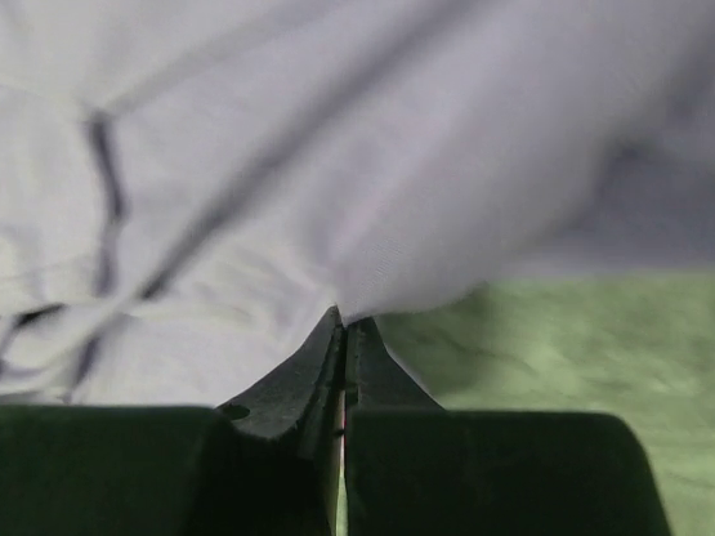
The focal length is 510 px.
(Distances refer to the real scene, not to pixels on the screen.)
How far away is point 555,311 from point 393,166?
0.08 m

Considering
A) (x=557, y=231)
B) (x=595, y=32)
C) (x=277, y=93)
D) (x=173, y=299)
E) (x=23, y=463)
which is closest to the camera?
(x=23, y=463)

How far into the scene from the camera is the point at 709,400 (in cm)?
16.3

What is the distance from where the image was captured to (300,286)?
21.2 centimetres

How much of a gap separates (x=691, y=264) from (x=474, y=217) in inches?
2.60

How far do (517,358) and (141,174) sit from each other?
189 mm

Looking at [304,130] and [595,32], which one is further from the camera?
[304,130]

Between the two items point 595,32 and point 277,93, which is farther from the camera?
point 277,93

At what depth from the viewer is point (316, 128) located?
0.19 meters

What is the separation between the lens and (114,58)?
0.21 meters

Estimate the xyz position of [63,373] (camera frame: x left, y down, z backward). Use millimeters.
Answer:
(185, 66, -321)

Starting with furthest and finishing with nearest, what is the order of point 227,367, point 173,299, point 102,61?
1. point 227,367
2. point 173,299
3. point 102,61

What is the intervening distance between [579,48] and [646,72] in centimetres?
1.9

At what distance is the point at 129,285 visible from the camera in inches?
9.71

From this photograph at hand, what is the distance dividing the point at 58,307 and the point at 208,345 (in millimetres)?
96

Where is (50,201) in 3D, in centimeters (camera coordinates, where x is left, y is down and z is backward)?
(16.2, -3.5, -26.7)

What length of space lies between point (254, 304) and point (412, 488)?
0.20 m

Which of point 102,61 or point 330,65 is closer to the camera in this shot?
point 330,65

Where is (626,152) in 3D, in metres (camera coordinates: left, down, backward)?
(-0.079, -0.034, -0.145)

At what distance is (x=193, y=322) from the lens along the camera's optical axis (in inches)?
10.45

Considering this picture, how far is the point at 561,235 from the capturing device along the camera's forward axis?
16.4 centimetres

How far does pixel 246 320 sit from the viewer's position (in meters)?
0.24

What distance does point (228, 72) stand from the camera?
0.642 ft
